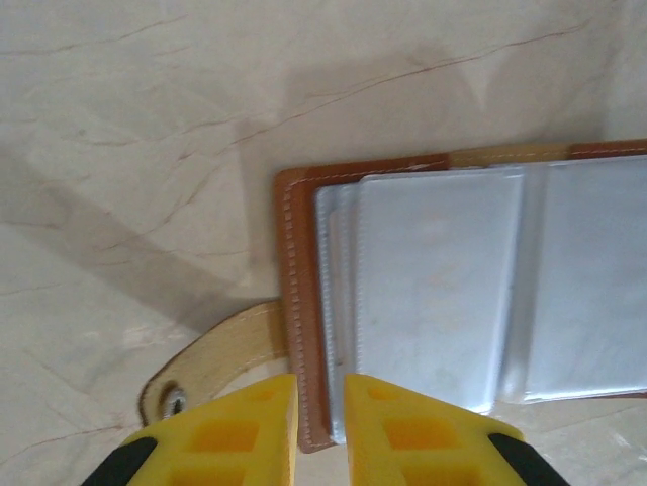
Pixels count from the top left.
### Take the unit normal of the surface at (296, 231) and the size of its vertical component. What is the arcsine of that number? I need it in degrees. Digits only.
72

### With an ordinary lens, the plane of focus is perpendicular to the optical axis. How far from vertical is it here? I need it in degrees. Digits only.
66

